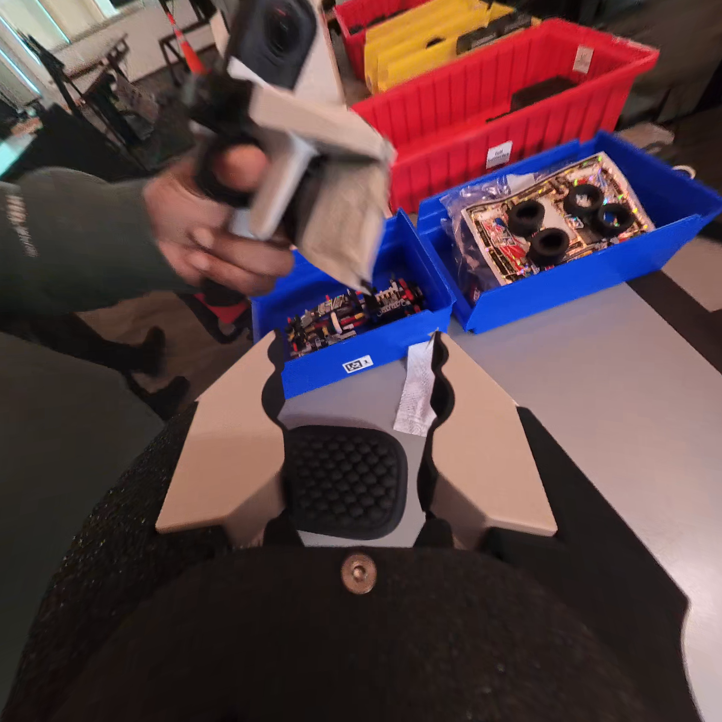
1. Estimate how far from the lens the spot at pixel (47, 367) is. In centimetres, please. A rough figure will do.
It's roughly 26cm from the lens.
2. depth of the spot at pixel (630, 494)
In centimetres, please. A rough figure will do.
I'd say 31cm.
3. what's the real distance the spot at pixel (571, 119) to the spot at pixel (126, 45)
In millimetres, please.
I'd say 6125mm.
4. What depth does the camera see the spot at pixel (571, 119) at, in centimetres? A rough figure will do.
About 48cm from the camera.
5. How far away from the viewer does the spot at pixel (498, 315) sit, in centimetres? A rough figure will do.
It's 41cm away.
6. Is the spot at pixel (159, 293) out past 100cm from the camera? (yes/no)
Yes.
